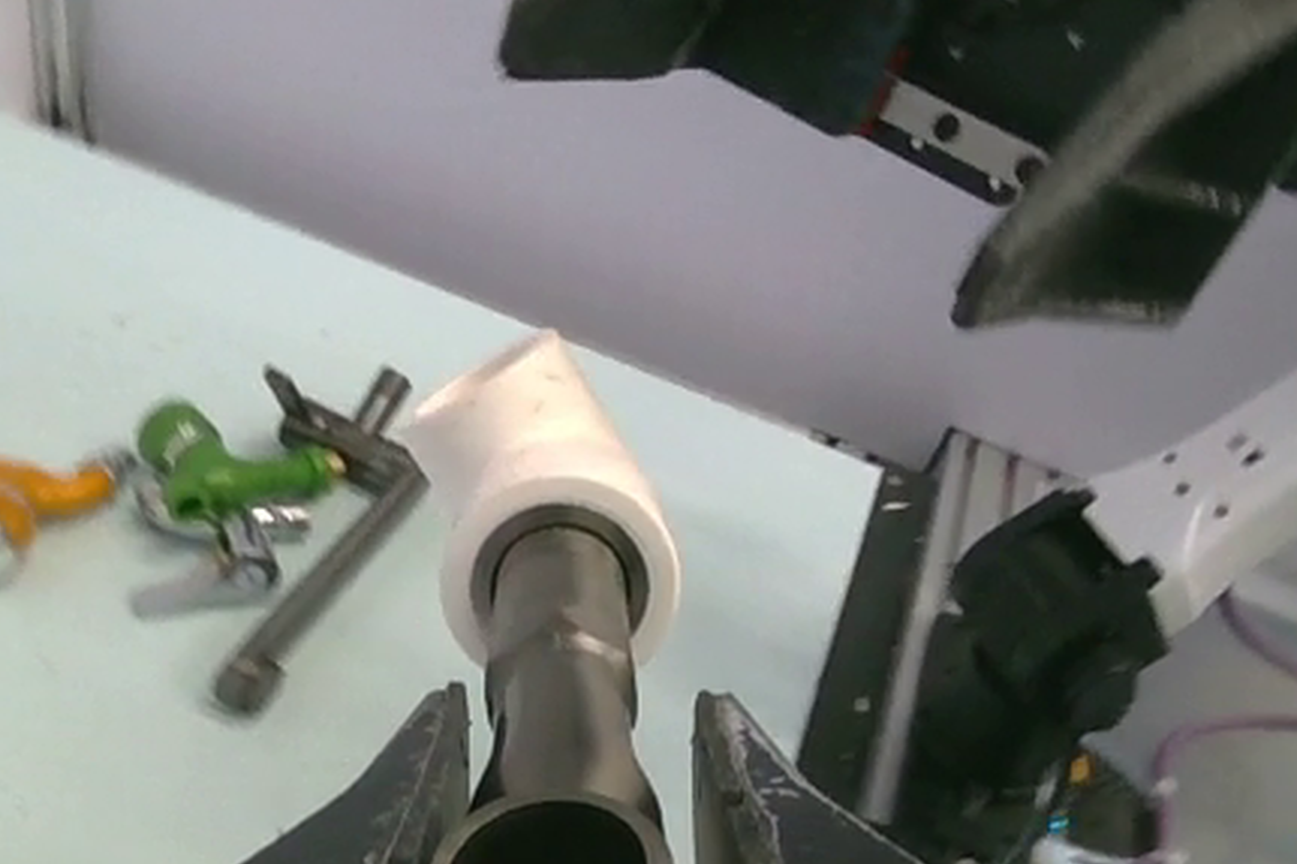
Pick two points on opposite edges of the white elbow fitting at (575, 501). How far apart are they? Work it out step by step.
Actual span ≈ 3.2 cm
Endpoints: (452, 533), (647, 483)
Span in the image = √((647 - 452)² + (533 - 483)²) = 201 px
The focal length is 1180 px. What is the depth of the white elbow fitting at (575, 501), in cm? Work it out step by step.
Depth = focal length × actual span / span in the image = 1180 × 3.2 / 201 = 18.8 cm
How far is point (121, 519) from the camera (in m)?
0.586
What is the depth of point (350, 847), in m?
0.095
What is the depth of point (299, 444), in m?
0.640
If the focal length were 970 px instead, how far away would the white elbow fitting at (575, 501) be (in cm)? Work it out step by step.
Depth = focal length × actual span / span in the image = 970 × 3.2 / 201 = 15.4 cm
